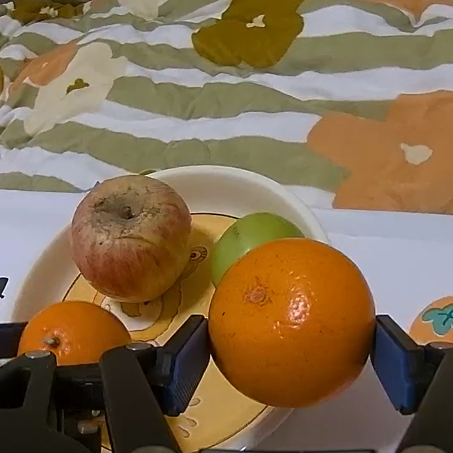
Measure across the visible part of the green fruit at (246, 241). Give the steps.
Physical size ≈ 4.4 cm
Opposite edges: (210, 262), (285, 219)
Size in pixels = √((285 − 210)² + (262 − 219)²) = 86 px
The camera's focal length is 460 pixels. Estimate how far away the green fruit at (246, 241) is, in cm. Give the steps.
Depth = focal length × physical size ÷ size in pixels = 460 × 4.4 ÷ 86 = 23.5 cm
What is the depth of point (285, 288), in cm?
12.7
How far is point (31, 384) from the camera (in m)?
0.076
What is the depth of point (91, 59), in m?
0.927
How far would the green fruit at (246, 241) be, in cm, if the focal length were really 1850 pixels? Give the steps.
Depth = focal length × physical size ÷ size in pixels = 1850 × 4.4 ÷ 86 = 94.7 cm
